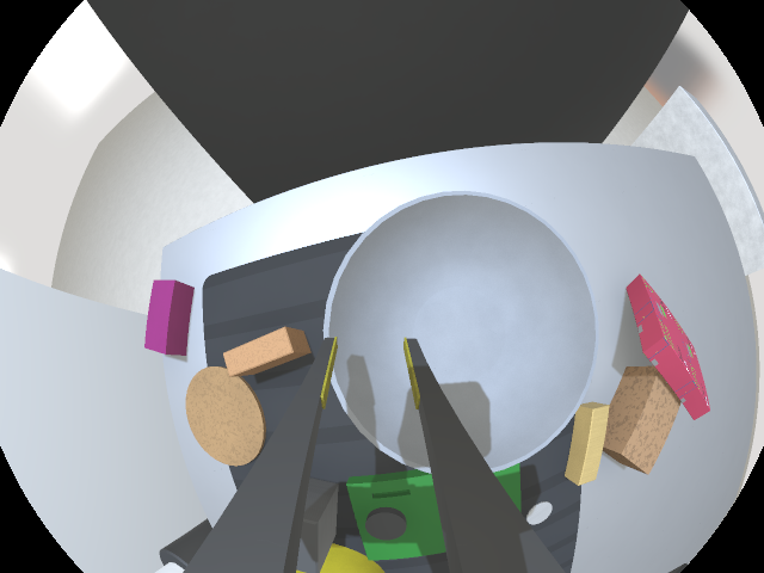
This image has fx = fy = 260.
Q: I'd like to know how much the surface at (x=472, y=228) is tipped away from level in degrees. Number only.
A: 55
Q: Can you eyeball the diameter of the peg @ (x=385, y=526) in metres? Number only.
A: 0.028
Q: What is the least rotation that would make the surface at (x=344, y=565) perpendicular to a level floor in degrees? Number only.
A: 0
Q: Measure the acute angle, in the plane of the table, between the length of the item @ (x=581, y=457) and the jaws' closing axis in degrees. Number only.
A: 87
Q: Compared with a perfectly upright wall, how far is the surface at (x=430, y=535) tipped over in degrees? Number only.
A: 90
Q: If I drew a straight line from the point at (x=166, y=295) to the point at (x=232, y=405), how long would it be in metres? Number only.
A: 0.109
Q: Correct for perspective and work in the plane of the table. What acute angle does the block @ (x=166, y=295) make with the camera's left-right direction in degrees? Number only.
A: 88
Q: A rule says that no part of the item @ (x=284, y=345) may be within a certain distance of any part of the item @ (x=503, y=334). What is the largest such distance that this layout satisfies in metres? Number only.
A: 0.030
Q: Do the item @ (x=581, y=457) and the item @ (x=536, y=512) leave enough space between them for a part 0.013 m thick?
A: yes
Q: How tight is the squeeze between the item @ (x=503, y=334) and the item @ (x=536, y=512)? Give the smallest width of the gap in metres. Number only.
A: 0.098
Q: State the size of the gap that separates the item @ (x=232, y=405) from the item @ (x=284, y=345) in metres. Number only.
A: 0.010
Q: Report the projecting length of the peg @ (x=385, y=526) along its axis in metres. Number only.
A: 0.007
